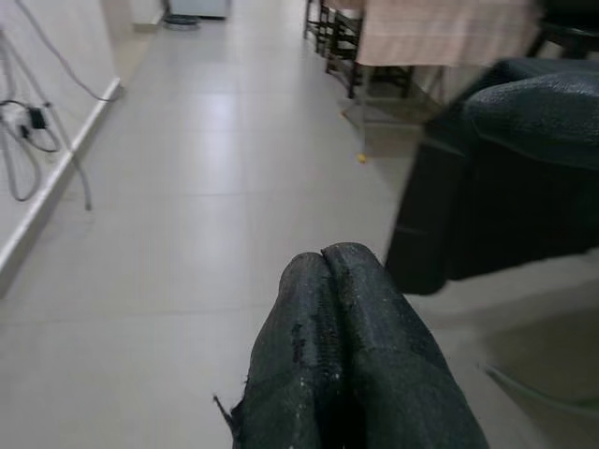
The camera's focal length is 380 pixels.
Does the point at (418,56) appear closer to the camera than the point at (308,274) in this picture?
No
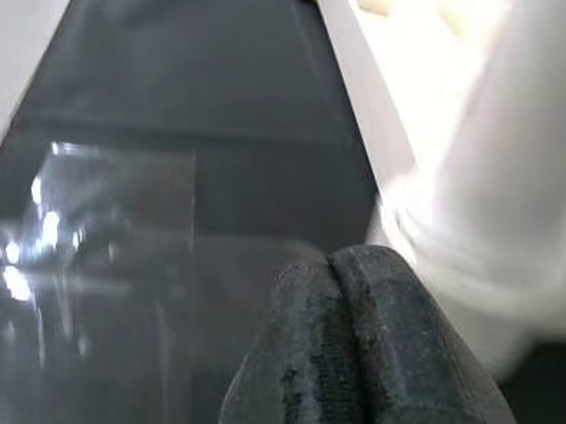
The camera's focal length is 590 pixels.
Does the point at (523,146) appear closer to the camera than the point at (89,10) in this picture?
Yes
